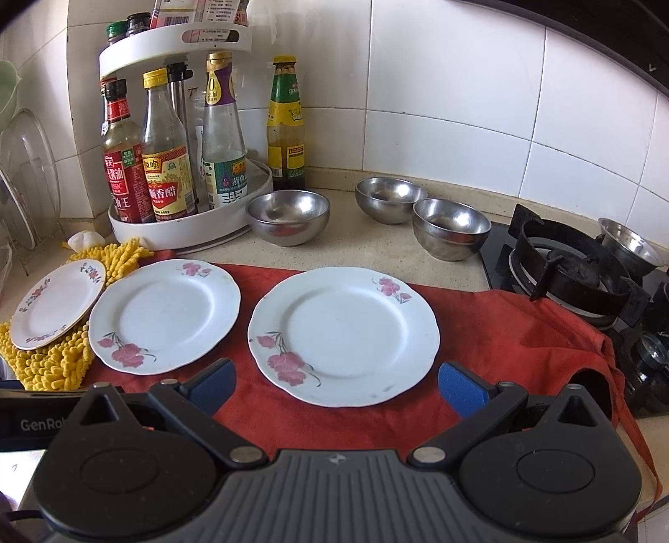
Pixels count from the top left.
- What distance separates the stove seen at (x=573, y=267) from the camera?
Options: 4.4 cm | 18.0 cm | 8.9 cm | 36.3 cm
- 36.3 cm
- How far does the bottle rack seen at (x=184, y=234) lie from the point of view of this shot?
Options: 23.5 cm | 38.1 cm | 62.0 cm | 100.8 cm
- 38.1 cm
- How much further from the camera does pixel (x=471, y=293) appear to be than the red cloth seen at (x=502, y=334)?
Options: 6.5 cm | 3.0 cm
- 6.5 cm
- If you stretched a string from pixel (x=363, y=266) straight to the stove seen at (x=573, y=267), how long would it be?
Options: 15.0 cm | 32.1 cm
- 32.1 cm
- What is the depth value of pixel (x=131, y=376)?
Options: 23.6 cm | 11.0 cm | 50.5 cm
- 23.6 cm
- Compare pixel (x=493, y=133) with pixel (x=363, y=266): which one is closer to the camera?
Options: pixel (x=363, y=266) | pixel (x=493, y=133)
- pixel (x=363, y=266)
